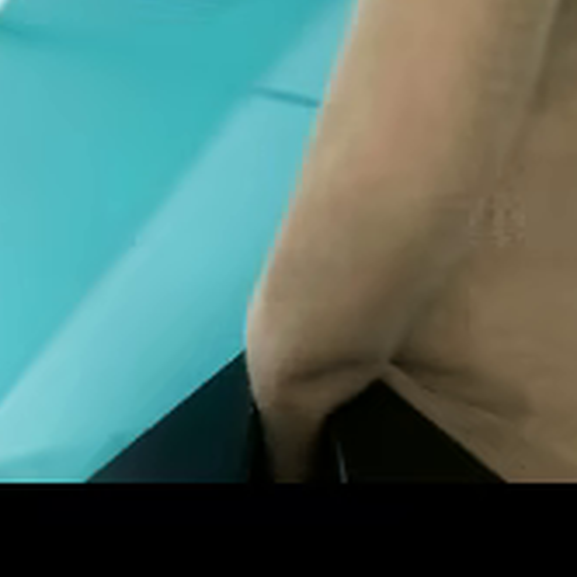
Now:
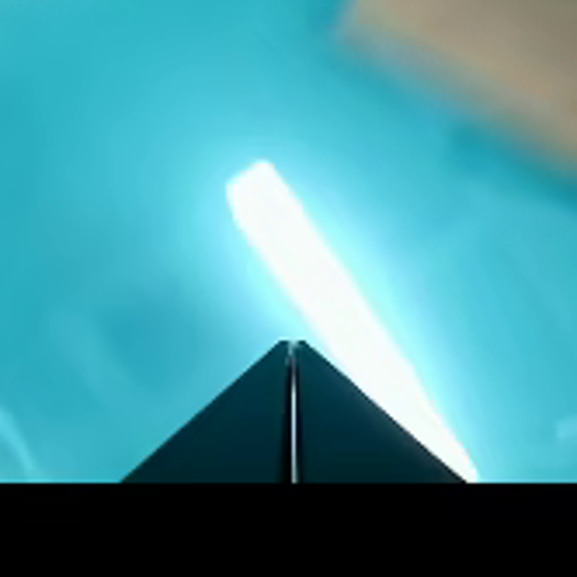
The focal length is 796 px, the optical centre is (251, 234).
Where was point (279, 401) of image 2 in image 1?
on the gripper
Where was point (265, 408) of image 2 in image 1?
on the gripper
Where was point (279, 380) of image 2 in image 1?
on the gripper
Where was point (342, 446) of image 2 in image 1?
on the gripper
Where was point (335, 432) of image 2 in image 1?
on the gripper
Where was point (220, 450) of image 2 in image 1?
on the gripper
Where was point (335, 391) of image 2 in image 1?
on the gripper
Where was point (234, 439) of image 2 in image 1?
on the gripper
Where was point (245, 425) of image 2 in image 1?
on the gripper
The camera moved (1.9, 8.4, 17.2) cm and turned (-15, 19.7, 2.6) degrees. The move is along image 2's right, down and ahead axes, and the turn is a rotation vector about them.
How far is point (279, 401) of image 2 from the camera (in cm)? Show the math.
Same point in image 1: it moves with the camera, so can't triangulate
Estimated depth ≈ 16.2 cm
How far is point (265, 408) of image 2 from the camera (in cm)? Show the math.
Same point in image 1: it moves with the camera, so can't triangulate
Estimated depth ≈ 15.5 cm
